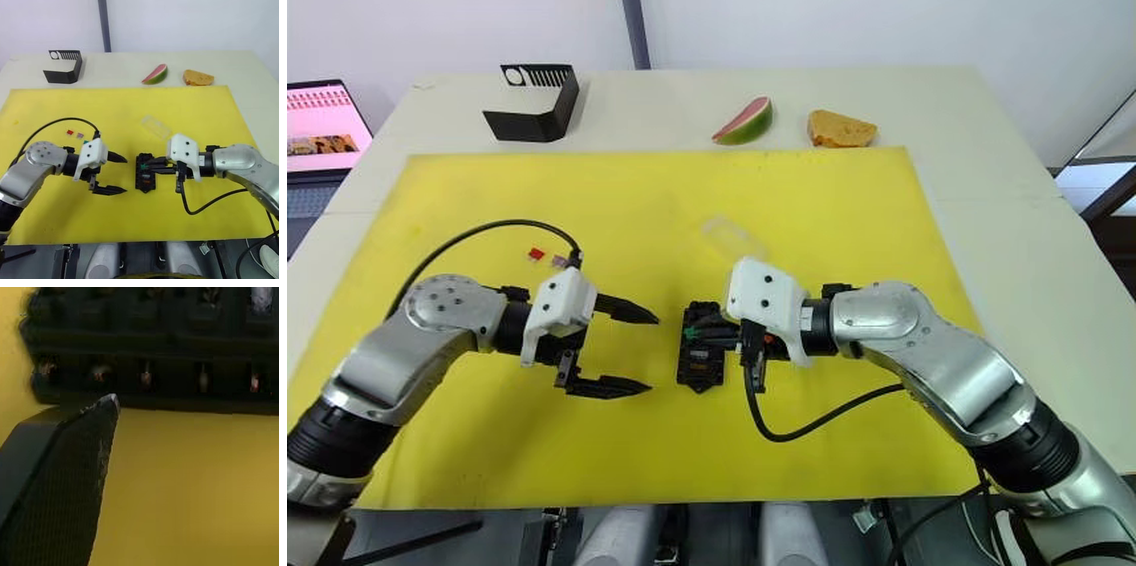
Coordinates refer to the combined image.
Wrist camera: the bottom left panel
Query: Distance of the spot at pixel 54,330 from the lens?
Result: 14 centimeters.
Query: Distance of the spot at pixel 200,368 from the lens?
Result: 14 centimeters.
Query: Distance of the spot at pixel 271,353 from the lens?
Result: 13 centimeters.
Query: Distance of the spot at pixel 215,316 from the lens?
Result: 13 centimeters.
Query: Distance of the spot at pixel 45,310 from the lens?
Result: 14 centimeters.
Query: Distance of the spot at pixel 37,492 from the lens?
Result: 7 centimeters.
